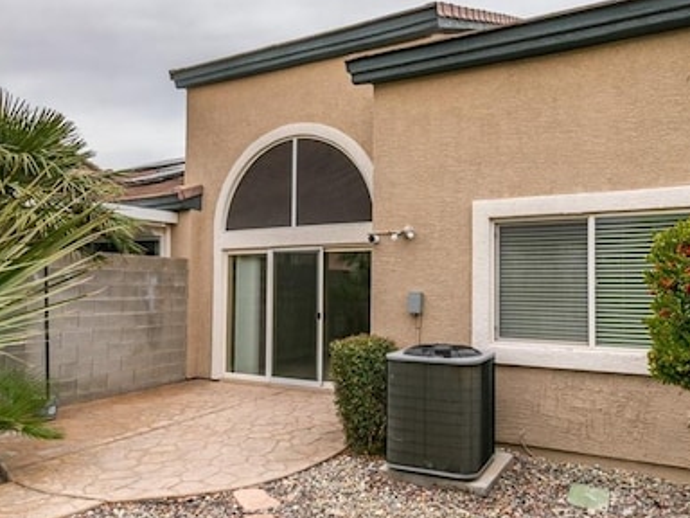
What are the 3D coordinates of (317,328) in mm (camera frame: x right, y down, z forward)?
(-546, 1468, 11942)

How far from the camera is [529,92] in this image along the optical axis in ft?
24.3

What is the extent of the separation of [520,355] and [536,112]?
10.8 ft

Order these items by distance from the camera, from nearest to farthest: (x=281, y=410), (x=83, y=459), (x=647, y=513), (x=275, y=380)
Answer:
(x=647, y=513)
(x=83, y=459)
(x=281, y=410)
(x=275, y=380)

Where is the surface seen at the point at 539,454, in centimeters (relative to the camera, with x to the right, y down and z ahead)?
(264, 262, 725)

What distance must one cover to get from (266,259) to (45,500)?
6943 mm

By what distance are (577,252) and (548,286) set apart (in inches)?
23.4

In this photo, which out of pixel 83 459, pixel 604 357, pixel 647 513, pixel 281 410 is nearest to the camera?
pixel 647 513

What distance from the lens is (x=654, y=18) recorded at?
6380mm

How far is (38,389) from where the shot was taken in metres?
7.91

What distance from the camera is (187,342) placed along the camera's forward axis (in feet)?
44.6

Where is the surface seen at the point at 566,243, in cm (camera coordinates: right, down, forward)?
(298, -21, 718)

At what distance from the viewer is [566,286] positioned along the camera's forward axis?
714cm

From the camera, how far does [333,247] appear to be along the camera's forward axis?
11.7 meters

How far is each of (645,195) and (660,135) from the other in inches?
29.6

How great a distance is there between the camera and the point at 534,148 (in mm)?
7361

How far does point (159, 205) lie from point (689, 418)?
11875 mm

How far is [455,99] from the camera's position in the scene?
807 centimetres

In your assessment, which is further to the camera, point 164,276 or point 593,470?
point 164,276

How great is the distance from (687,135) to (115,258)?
10528mm

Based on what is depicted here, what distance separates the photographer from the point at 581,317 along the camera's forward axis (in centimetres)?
701

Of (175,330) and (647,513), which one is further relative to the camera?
(175,330)

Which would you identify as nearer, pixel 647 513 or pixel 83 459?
pixel 647 513
